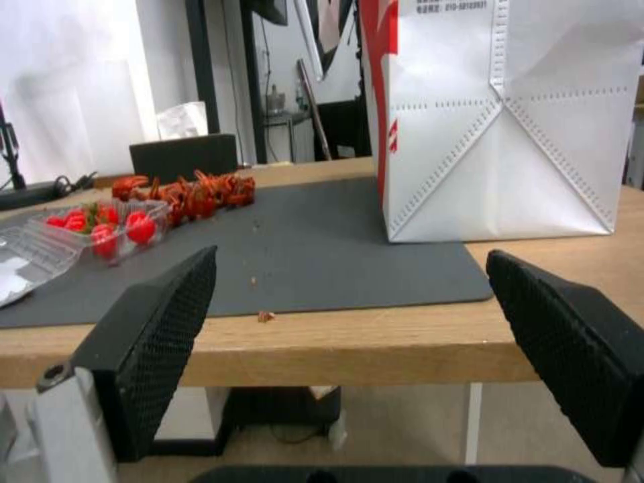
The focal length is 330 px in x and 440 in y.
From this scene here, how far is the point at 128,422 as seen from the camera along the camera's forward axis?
7.1 centimetres

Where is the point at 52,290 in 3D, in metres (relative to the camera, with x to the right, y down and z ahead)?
(-0.264, 0.034, 0.308)

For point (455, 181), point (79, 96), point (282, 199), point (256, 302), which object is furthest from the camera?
point (79, 96)

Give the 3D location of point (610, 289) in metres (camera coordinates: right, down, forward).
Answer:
(0.200, 0.024, 0.225)

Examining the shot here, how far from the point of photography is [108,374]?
6.8 cm

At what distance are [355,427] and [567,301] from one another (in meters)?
1.25

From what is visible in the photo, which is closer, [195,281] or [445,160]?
[195,281]

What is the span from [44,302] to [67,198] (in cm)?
60.7

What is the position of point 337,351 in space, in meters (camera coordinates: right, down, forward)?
(0.007, 0.045, 0.180)

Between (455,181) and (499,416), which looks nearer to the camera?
(455,181)

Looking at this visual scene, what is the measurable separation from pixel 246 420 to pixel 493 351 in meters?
1.25

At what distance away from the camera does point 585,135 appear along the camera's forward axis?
0.855 ft

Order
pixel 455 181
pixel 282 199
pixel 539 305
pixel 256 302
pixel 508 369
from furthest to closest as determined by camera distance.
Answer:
pixel 282 199
pixel 455 181
pixel 256 302
pixel 508 369
pixel 539 305

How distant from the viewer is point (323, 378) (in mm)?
181

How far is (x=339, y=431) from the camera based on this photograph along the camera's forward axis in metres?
1.18

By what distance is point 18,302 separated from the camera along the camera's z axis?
29.4 cm

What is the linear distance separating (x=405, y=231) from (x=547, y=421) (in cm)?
116.9

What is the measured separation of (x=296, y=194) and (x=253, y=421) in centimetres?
94.2

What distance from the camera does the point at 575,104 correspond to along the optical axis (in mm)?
256

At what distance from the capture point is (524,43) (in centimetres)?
25.4

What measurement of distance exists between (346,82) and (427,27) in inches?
105.32

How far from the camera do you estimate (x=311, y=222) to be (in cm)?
39.3

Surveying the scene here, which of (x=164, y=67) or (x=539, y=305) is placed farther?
(x=164, y=67)
